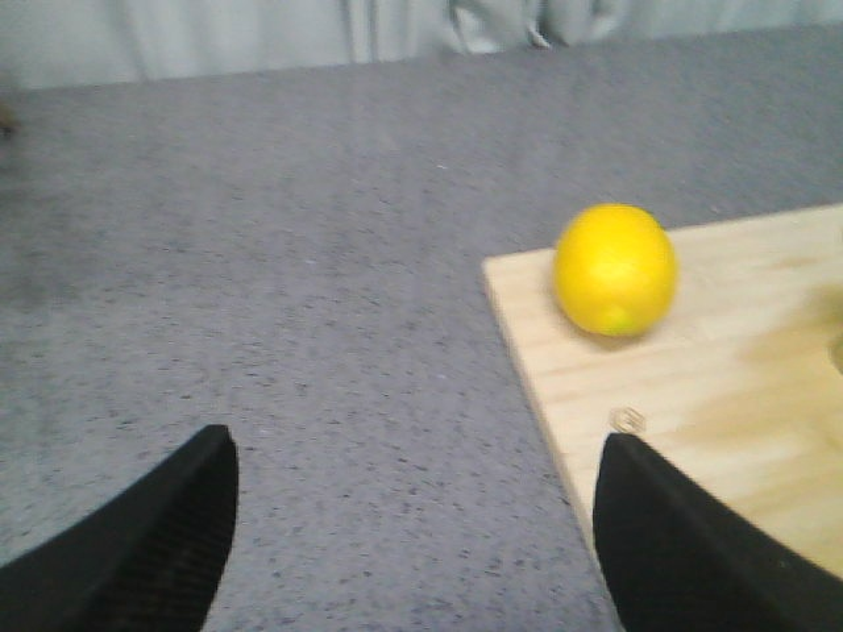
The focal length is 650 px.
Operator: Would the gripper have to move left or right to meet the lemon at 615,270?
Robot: It's right for the lemon at 615,270.
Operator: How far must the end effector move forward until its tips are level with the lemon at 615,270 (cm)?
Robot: Estimated 22.3 cm.
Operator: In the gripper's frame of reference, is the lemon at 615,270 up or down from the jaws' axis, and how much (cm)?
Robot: Shift 3.8 cm down.
